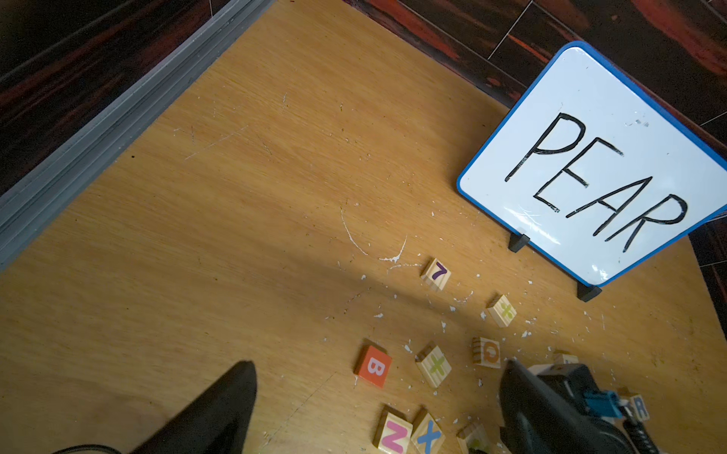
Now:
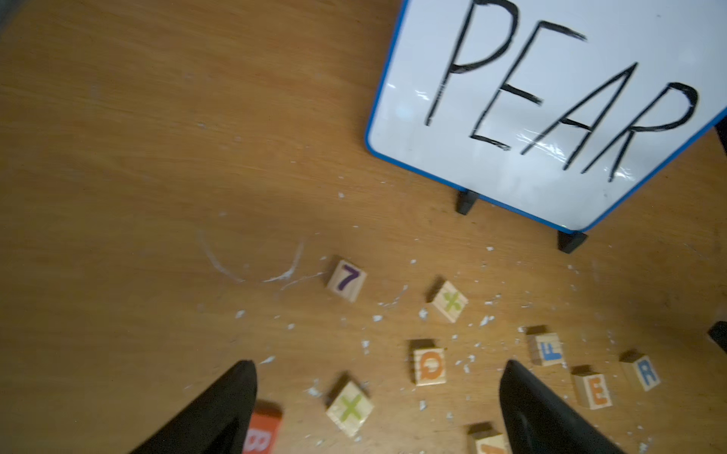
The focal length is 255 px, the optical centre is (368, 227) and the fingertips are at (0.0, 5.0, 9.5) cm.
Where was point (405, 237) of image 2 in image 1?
[473, 256]
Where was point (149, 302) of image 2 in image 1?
[306, 250]
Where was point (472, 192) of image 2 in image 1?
[525, 236]
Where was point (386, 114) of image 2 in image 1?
[478, 167]
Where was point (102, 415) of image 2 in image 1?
[271, 320]
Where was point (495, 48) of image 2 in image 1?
[565, 145]
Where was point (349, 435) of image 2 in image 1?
[433, 385]
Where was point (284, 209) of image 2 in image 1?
[396, 213]
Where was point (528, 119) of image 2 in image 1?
[576, 194]
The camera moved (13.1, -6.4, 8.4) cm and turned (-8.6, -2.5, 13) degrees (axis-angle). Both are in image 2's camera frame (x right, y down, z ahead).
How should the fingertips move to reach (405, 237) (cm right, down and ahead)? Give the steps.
Match in image 1: (473, 256)
Lens distortion: small
With the camera's turn undone = (473, 256) rotated by (8.6, 2.5, -13) degrees = (486, 192)
Parallax in x = 486 - 405 = 81 px
Pixels from centre = 486 - 368 = 118 px
Depth = (focal length · move right - pixels from centre · move ahead) / parallax = (255 · 13.1 - 118 · 8.4) / 81 = (3340.5 - 991.2) / 81 = 2349.3 / 81 = 29.0 cm
Right of the camera ≈ 4.3 cm
Down from the camera ≈ 1.0 cm
Offset = (right, down, depth) - fingertips = (4.3, 1.0, 29.0) - (0.0, 5.0, 9.5) = (4.3, -4.0, 19.5) cm
Between the fingers? no
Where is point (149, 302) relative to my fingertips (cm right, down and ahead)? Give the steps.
Match in image 1: (306, 250)
Lens distortion: small
With the camera's turn undone = (306, 250) rotated by (8.6, 2.5, -13) degrees = (320, 224)
Parallax in x = 320 - 149 = 171 px
Pixels from centre = 320 - 368 = -48 px
Depth = (focal length · move right - pixels from centre · move ahead) / parallax = (255 · 13.1 - (-48) · 8.4) / 171 = (3340.5 - (-403.2)) / 171 = 3743.7 / 171 = 21.9 cm
Right of the camera ≈ -18.9 cm
Down from the camera ≈ 6.0 cm
Offset = (right, down, depth) - fingertips = (-18.9, 6.0, 21.9) - (0.0, 5.0, 9.5) = (-18.9, 1.0, 12.4) cm
Between the fingers? no
